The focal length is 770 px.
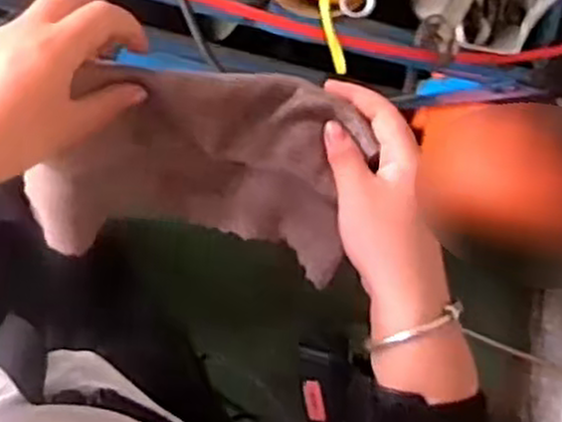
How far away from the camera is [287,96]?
0.47 metres

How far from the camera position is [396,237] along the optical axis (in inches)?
16.80

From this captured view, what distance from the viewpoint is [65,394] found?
0.47 meters

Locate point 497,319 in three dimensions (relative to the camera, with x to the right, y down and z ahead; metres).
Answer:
(0.427, 0.213, 1.597)

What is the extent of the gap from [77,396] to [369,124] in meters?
0.24

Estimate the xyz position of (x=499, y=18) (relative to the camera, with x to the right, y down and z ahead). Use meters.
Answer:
(0.211, -0.188, 0.760)

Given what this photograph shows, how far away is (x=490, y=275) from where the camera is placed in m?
1.58

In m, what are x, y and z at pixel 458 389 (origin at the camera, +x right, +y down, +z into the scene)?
(0.093, 0.094, 0.426)

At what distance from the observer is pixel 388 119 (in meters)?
0.46

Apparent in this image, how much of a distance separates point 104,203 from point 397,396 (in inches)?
8.07

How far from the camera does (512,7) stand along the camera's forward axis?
75.3cm

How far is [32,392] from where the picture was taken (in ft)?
1.51

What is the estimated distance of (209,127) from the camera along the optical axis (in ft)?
1.51

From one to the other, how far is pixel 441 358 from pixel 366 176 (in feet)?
0.35

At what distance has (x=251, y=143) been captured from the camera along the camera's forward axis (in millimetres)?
470
